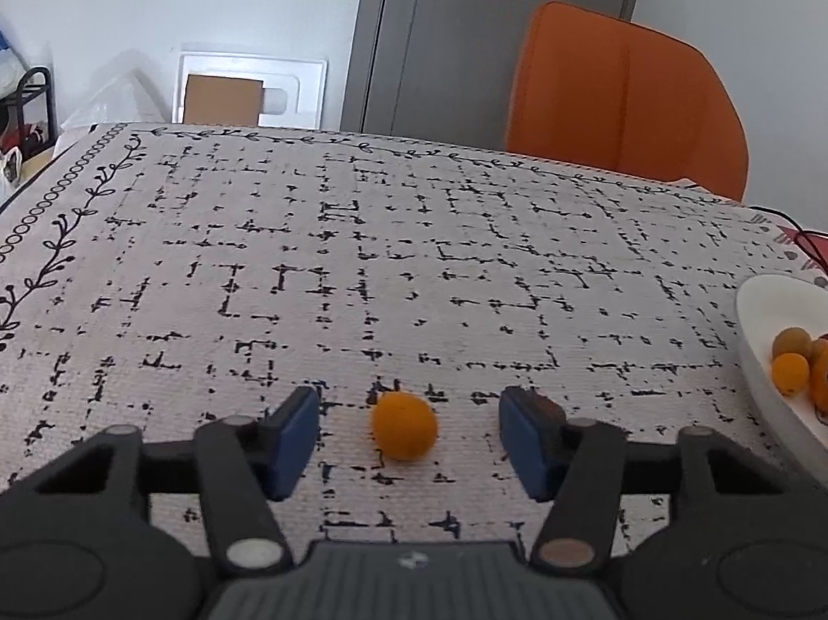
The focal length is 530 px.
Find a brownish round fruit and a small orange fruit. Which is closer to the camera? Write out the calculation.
Brownish round fruit: at (793, 341), depth ≈ 26.3 cm
Small orange fruit: at (403, 421), depth ≈ 18.6 cm
Comparison: 18.6 < 26.3
Closer: small orange fruit
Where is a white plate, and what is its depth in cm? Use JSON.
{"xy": [768, 302], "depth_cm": 28.9}
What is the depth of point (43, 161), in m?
1.316
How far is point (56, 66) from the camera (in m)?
1.388
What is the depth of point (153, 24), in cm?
139.4
